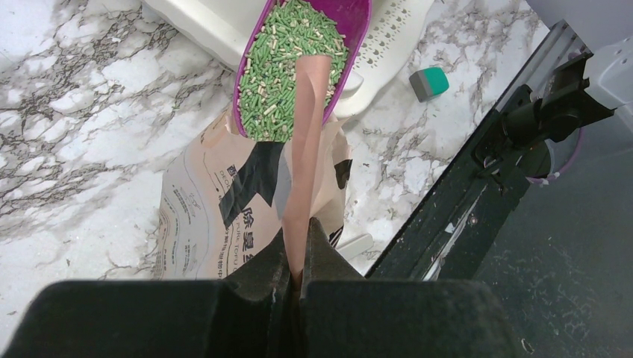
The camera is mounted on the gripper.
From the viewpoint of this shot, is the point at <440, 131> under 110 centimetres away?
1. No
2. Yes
2
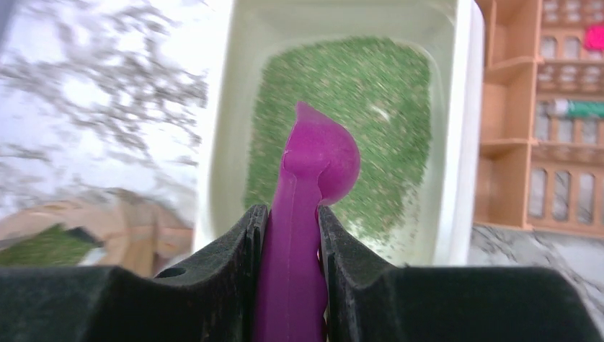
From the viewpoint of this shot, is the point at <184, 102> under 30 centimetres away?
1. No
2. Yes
1
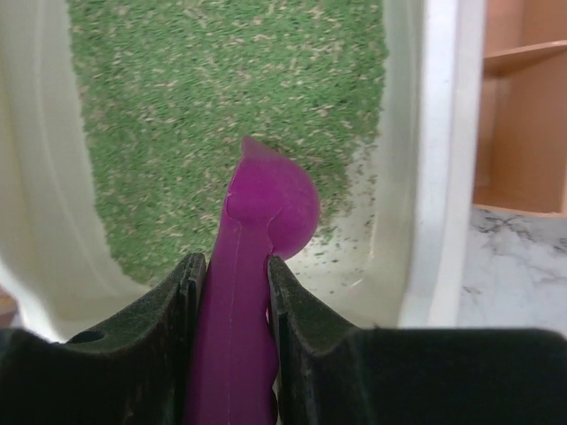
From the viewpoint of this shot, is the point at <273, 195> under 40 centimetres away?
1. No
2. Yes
2
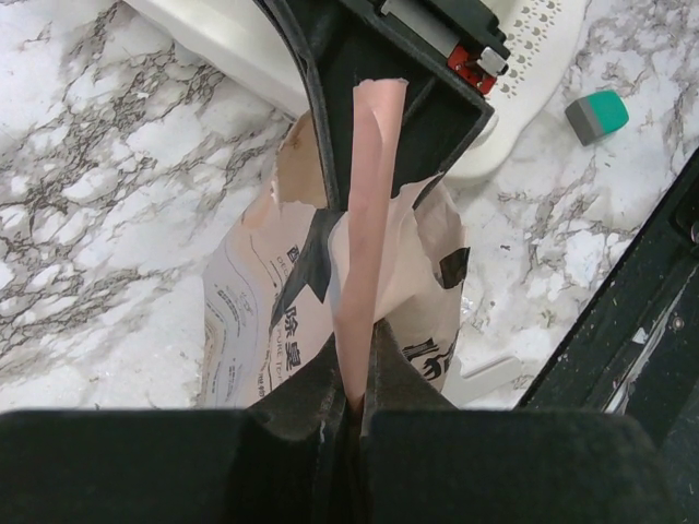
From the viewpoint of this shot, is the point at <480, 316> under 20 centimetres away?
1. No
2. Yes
1
